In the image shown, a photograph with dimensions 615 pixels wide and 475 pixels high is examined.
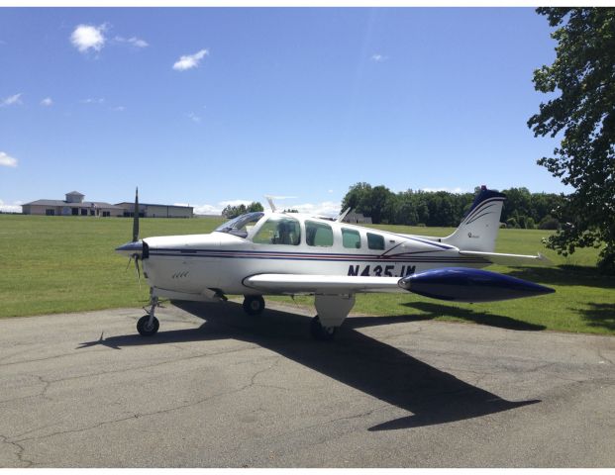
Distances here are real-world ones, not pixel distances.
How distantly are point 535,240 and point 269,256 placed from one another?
203 ft

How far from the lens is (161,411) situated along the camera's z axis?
5.50 meters

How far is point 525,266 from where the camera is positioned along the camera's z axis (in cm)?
2973

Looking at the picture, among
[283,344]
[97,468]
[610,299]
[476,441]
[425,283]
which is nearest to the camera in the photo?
[97,468]

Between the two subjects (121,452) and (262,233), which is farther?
(262,233)

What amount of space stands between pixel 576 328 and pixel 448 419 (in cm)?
724

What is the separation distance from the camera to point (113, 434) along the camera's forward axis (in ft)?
15.9

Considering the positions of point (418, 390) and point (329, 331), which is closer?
point (418, 390)

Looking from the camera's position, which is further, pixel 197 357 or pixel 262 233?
pixel 262 233

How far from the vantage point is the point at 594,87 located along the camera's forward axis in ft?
62.5

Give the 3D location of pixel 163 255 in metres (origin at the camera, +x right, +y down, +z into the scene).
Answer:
(-2.72, 0.35, 8.93)

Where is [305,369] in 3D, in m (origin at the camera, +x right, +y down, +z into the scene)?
(-0.03, 2.04, 7.27)

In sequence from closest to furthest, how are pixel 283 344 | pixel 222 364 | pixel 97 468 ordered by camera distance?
pixel 97 468
pixel 222 364
pixel 283 344

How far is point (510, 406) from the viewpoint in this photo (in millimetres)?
5953

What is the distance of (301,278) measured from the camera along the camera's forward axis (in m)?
8.66

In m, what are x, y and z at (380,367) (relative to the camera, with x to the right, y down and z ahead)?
(1.18, 2.09, 7.55)

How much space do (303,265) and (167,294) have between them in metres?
2.79

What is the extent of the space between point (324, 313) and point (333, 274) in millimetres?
1389

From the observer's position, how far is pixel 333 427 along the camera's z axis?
5.20 m

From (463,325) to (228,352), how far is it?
19.4 feet

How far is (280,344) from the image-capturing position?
28.7ft

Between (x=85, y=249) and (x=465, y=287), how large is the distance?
96.3 ft

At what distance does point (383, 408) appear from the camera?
5.82m
